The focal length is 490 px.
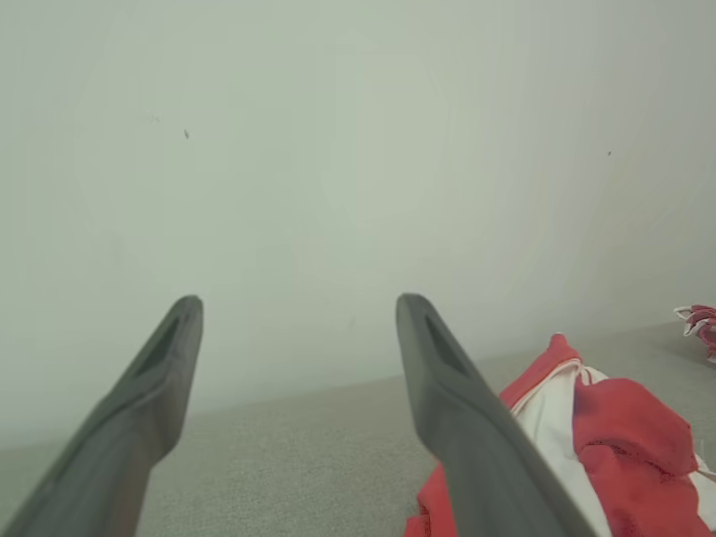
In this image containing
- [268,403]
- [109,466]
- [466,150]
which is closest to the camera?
[109,466]

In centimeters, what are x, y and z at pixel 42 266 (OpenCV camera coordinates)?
(-32.6, -0.4, 45.6)

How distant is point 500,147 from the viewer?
0.641 metres

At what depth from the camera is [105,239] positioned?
476 mm

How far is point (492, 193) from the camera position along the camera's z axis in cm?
65.2

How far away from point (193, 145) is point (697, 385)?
1.799 feet

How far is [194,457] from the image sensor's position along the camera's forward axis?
0.346 meters

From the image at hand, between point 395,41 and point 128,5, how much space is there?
0.283 m

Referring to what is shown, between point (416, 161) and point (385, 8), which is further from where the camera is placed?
point (416, 161)

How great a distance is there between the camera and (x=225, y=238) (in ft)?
1.728

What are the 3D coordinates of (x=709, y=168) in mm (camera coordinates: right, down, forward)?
(532, -151, 795)

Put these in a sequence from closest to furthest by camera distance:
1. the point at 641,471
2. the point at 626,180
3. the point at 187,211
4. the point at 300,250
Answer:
the point at 641,471, the point at 187,211, the point at 300,250, the point at 626,180

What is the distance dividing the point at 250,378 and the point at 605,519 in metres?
0.449

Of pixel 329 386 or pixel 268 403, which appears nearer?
pixel 268 403

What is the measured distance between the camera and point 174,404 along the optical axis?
0.080 meters

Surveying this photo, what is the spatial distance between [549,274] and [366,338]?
0.943 ft

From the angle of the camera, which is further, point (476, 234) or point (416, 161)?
point (476, 234)

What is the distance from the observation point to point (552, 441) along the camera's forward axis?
0.765 feet

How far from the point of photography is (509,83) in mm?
625

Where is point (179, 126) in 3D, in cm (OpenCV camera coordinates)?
(-18.4, -14.8, 48.3)

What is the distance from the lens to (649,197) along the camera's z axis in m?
0.761

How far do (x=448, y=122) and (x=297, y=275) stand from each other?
0.847ft

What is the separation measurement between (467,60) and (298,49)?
20.7 centimetres
